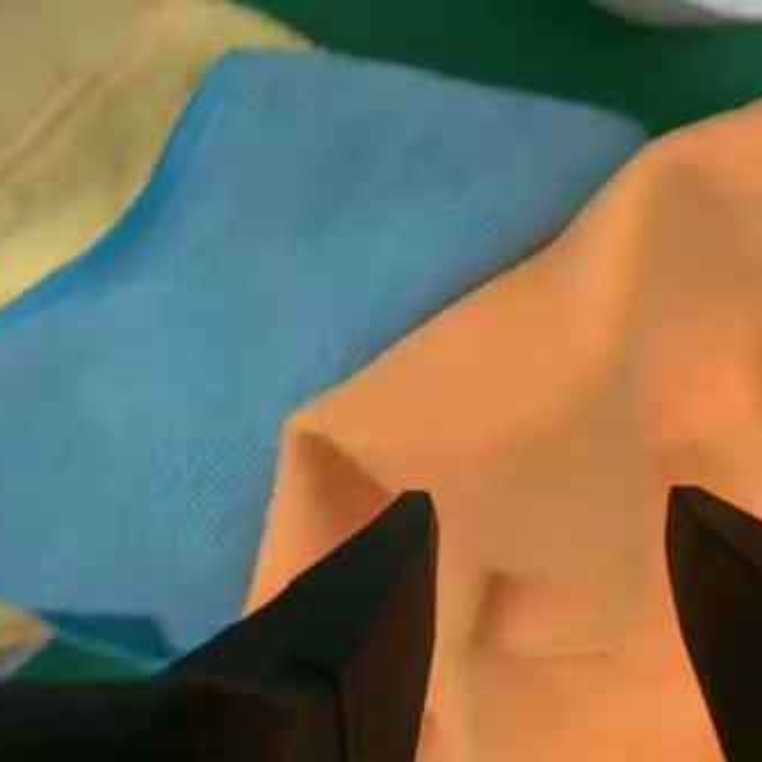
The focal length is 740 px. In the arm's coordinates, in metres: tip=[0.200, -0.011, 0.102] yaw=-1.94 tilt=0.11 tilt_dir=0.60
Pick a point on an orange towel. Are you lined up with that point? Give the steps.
Orange towel: pixel (662, 388)
Where the gripper would land: (547, 462)
Offset right in the picture ~ 0.023 m
Offset up in the picture ~ 0.009 m
Picture right, in the arm's axes = (cos(yaw), sin(yaw)) = (cos(-1.94), sin(-1.94)) = (-0.361, -0.933)
Picture up, in the arm's axes = (-sin(yaw), cos(yaw)) = (0.933, -0.361)
Move = offset right * picture right + offset up * picture up = 0.023 * (-0.361, -0.933) + 0.009 * (0.933, -0.361) = (0.000, -0.025) m
Target = tip + move = (0.200, -0.011) + (0.000, -0.025) = (0.200, -0.036) m
Length of the move = sqrt(0.000**2 + (-0.025)**2) = 0.025 m
Lined up (within 0.02 m)? 0.025 >= 0.02, so no
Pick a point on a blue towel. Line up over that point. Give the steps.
Blue towel: pixel (163, 343)
Where the gripper would land: (547, 462)
Offset right in the picture ~ -0.075 m
Offset up in the picture ~ 0.020 m
Picture right, in the arm's axes = (cos(yaw), sin(yaw)) = (cos(-1.94), sin(-1.94)) = (-0.361, -0.933)
Picture up, in the arm's axes = (-sin(yaw), cos(yaw)) = (0.933, -0.361)
Move = offset right * picture right + offset up * picture up = -0.075 * (-0.361, -0.933) + 0.020 * (0.933, -0.361) = (0.046, 0.063) m
Target = tip + move = (0.200, -0.011) + (0.046, 0.063) = (0.246, 0.052) m
Length of the move = sqrt(0.046**2 + 0.063**2) = 0.078 m
Lined up before the move (within 0.02 m)? 0.078 >= 0.02, so no
